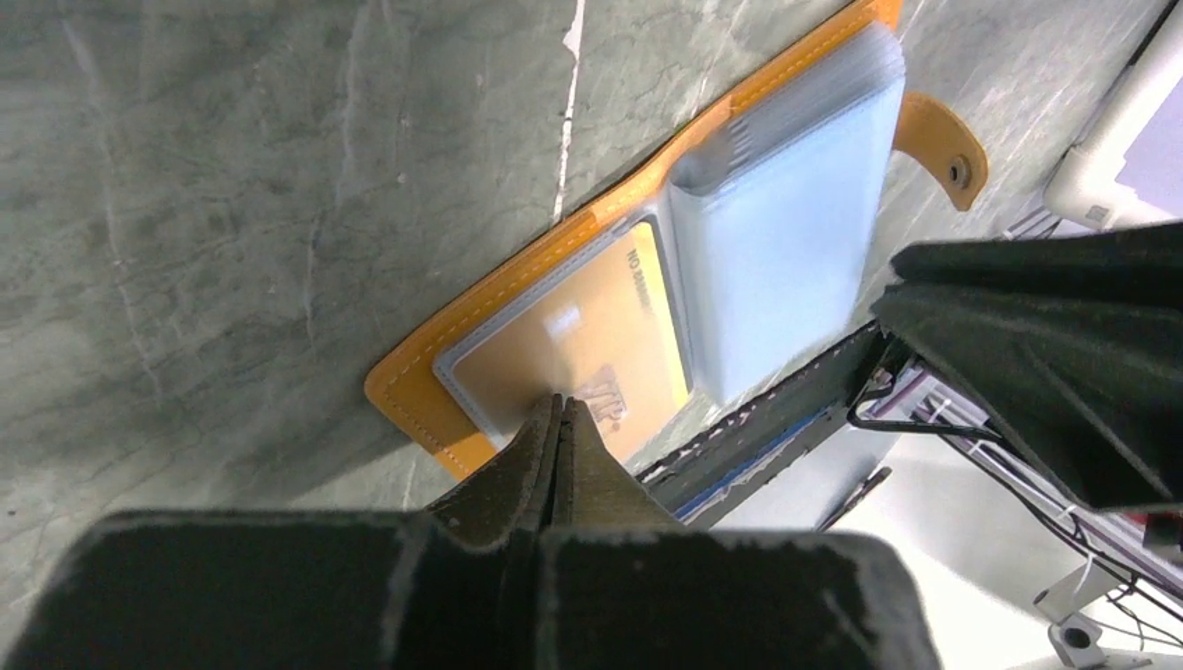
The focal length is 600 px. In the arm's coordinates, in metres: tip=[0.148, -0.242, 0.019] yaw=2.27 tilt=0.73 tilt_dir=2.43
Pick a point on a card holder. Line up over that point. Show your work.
Card holder: at (408, 394)
Going straight down, the gripper lands at: (535, 381)
Error right in the image ≈ -0.033 m
Error up in the image ≈ 0.023 m, after correcting for the viewing angle (in raw pixels, the point is below the landing spot)
Image right, in the arm's axes = (cos(yaw), sin(yaw)) = (cos(2.27), sin(2.27)) = (-0.644, 0.765)
Image up, in the arm's axes = (-sin(yaw), cos(yaw)) = (-0.765, -0.644)
Move = error right × image right + error up × image up = -0.033 × (-0.644, 0.765) + 0.023 × (-0.765, -0.644) = (0.004, -0.040) m
Target = tip + move = (0.148, -0.242) + (0.004, -0.040) = (0.152, -0.282) m
Distance to move = √(0.004² + (-0.040)²) = 0.040 m
Lined up to begin with (within 0.02 m)? 0.040 ≥ 0.02, so no
